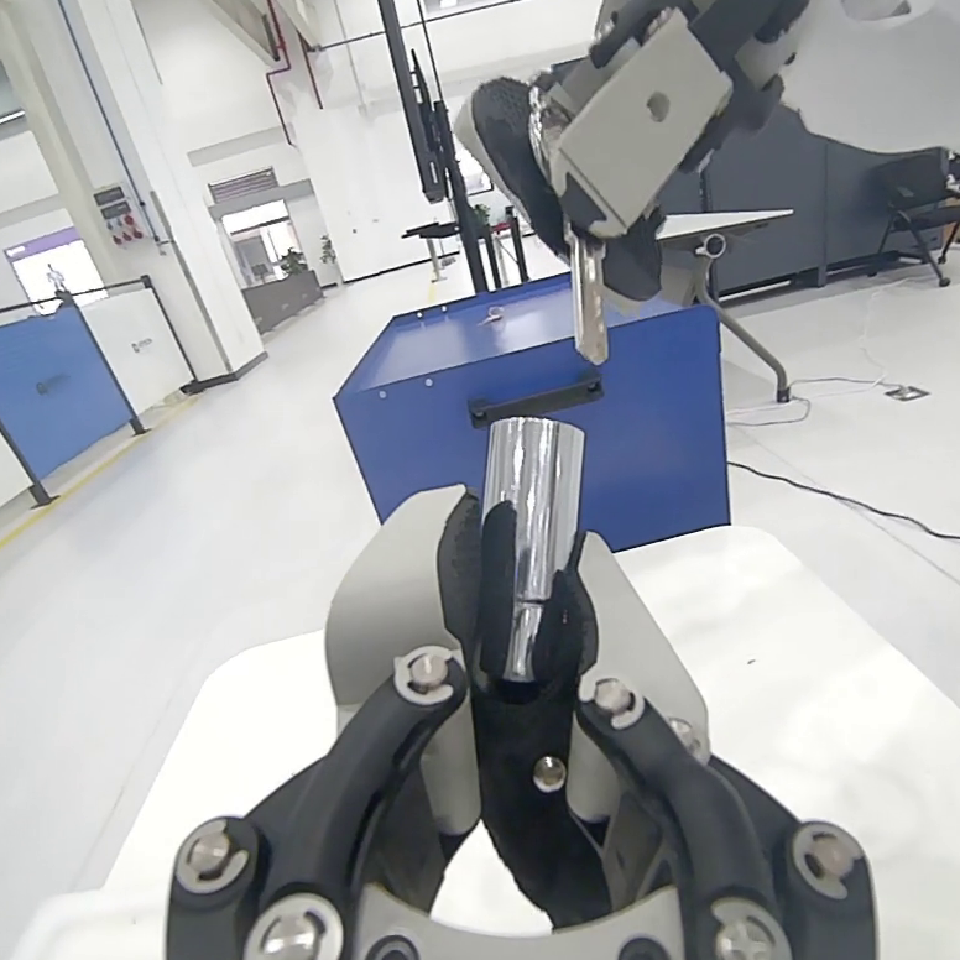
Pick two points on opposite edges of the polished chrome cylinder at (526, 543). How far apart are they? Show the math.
Physical span ≈ 5.3 cm
Edge pixels: (516, 681), (537, 418)
Apparent span = √((537 - 516)² + (681 - 418)²) = 264 px
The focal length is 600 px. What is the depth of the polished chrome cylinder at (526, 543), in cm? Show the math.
Depth = focal length × physical span / apparent span = 600 × 5.3 / 264 = 12.0 cm
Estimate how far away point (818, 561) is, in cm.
156.9
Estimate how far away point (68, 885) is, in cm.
113.6
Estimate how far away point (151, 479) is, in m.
3.563
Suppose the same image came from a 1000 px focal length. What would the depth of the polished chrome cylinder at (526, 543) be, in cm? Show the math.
Depth = focal length × physical span / apparent span = 1000 × 5.3 / 264 = 20.1 cm
